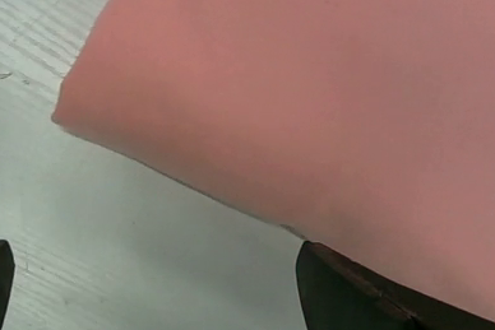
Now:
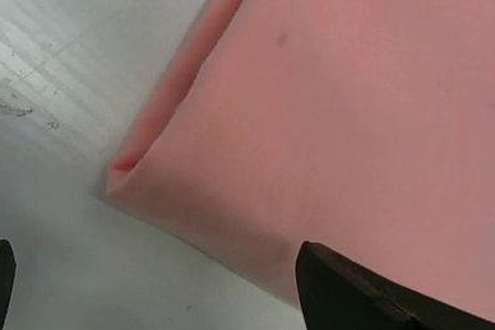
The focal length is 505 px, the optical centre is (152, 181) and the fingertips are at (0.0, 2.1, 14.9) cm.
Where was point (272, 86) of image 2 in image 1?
[151, 21]
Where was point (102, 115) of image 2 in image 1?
[59, 70]
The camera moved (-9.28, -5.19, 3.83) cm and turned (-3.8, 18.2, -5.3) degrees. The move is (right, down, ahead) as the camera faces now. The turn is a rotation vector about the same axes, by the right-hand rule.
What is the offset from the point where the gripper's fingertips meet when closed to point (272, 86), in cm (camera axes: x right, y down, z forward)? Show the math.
Match in image 1: (151, 21)
Lens distortion: small
With the camera's turn undone = (151, 21) rotated by (3.8, -18.2, 5.3) degrees = (1, -33)
Shift in x = 1 - 272 = -271 px
Pixels from centre = 1 - 152 = -151 px
Depth = (focal length · move right - pixels from centre · move ahead) / shift = (505 · (-9.28) - (-151) · 3.83) / (-271) = (-4686.4 - (-578.33)) / (-271) = -4108.07 / (-271) = 15.2 cm
Right of the camera = (x - centre x) · depth / focal length = (272 - 152) · 15.2 / 505 = 3.6 cm
Down from the camera = (y - centre y) · depth / focal length = (86 - 181) · 15.2 / 505 = -2.9 cm
Offset = (right, down, depth) - fingertips = (3.6, -2.9, 15.2) - (0.0, 2.1, 14.9) = (3.6, -5.0, 0.3) cm
Would closing now pinch that exact spot? no
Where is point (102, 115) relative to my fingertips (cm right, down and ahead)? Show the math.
Match in image 1: (59, 70)
Lens distortion: small
With the camera's turn undone = (59, 70) rotated by (3.8, -18.2, 5.3) degrees = (-113, 1)
Shift in x = -113 - 102 = -215 px
Pixels from centre = -113 - 152 = -265 px
Depth = (focal length · move right - pixels from centre · move ahead) / shift = (505 · (-9.28) - (-265) · 3.83) / (-215) = (-4686.4 - (-1014.95)) / (-215) = -3671.45 / (-215) = 17.1 cm
Right of the camera = (x - centre x) · depth / focal length = (102 - 152) · 17.1 / 505 = -1.7 cm
Down from the camera = (y - centre y) · depth / focal length = (115 - 181) · 17.1 / 505 = -2.2 cm
Offset = (right, down, depth) - fingertips = (-1.7, -2.2, 17.1) - (0.0, 2.1, 14.9) = (-1.7, -4.3, 2.2) cm
Would closing now pinch that exact spot? no
